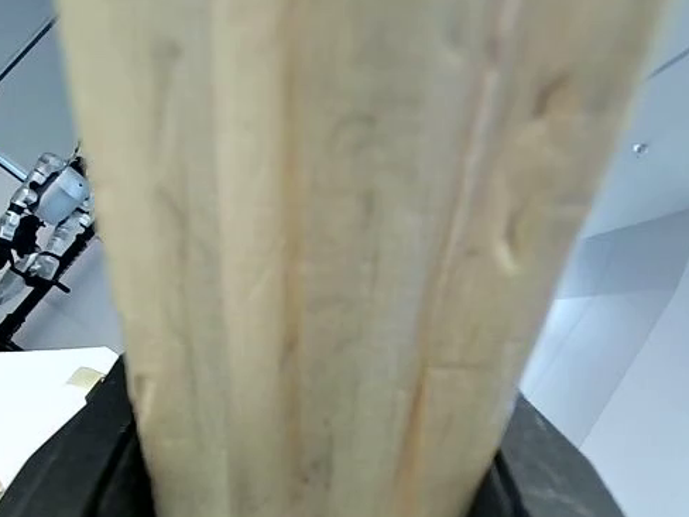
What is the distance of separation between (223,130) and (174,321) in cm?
2.4

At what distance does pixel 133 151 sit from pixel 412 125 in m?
0.030

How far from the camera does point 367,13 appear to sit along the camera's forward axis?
4.3cm

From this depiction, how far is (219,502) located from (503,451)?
0.136 ft

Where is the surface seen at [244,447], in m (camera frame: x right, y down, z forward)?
(-0.013, 0.026, 0.055)

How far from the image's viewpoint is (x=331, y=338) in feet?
0.173

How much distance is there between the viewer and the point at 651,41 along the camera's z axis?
0.152ft

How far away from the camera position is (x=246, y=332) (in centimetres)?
5.2

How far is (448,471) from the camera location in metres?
0.059

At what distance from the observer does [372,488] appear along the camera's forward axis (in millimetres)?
58

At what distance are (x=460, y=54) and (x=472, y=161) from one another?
0.010 m

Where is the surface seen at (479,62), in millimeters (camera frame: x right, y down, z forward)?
(13, -19, 45)

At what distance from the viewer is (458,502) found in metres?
0.060

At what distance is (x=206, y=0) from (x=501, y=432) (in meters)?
0.062

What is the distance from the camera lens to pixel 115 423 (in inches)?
2.38

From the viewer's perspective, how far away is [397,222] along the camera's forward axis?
4.9cm

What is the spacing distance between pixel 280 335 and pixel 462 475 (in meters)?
0.033

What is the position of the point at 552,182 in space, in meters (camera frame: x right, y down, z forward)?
(0.023, -0.008, 0.049)
